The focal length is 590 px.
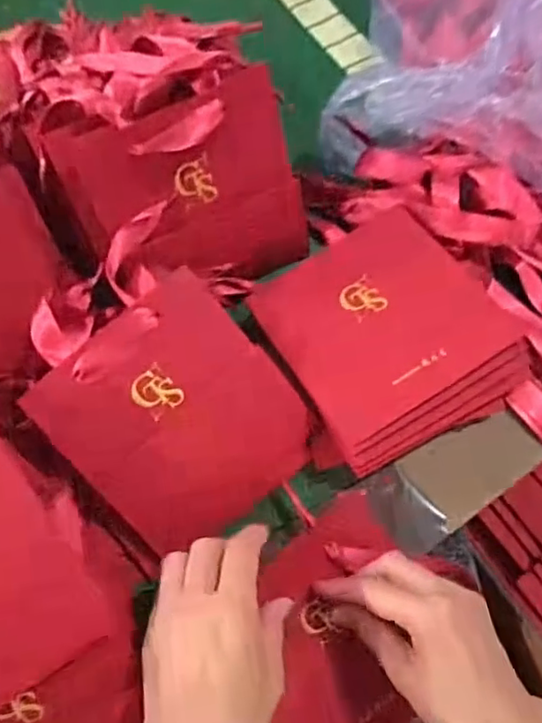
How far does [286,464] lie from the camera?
1.315 ft

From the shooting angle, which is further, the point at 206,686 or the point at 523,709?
the point at 523,709

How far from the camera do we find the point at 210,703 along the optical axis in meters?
0.26

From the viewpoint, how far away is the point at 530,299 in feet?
1.51

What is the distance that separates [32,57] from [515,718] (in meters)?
0.58

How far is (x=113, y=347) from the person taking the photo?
379 mm

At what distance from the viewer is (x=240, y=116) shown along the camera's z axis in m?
0.41

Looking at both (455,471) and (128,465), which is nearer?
(128,465)

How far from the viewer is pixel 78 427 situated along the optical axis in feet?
1.19

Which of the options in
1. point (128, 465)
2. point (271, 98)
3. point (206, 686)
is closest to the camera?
point (206, 686)

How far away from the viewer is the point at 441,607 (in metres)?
0.32

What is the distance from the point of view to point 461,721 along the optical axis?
29.0 centimetres

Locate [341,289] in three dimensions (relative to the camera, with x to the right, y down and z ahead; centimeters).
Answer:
(5.0, -5.0, 43.7)

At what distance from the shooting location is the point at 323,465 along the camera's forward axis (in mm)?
403

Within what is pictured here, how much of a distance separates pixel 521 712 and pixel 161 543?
0.23 meters

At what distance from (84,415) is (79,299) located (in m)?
0.10

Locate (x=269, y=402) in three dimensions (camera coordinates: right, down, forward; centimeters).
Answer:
(-0.1, 2.9, 40.3)

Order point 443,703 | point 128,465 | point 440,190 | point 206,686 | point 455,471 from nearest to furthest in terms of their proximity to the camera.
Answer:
point 206,686 < point 443,703 < point 128,465 < point 440,190 < point 455,471

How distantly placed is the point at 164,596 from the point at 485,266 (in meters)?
0.34

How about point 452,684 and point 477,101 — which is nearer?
point 452,684

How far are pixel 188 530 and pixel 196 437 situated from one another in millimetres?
63

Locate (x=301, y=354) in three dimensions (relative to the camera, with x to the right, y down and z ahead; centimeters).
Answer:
(2.1, -0.4, 42.0)

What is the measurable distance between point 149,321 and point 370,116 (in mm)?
249
